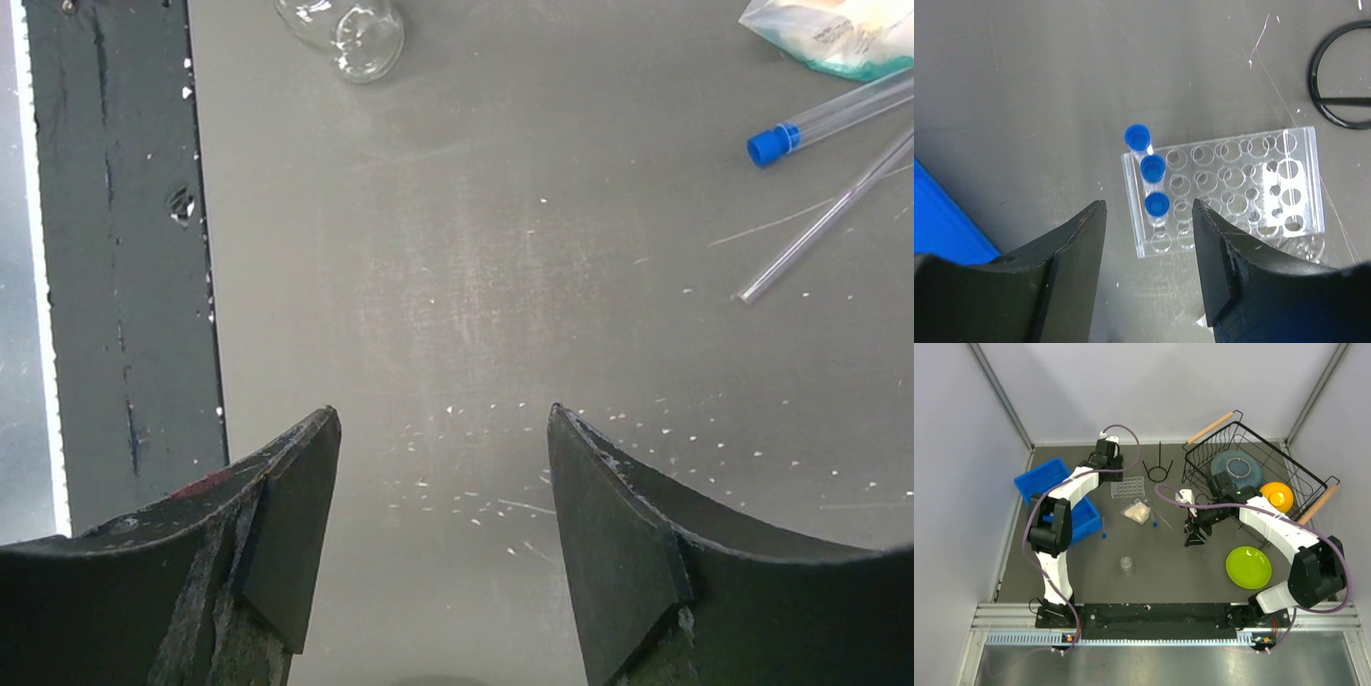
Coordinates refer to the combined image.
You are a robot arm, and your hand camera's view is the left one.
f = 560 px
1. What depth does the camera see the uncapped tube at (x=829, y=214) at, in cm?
23.6 cm
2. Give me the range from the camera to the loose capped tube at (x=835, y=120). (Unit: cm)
23.4 cm
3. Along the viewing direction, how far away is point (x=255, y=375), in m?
0.311 m
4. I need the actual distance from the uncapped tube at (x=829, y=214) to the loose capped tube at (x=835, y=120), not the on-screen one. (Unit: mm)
40 mm
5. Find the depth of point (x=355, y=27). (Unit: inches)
10.1 in
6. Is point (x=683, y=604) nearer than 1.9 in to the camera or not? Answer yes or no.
No
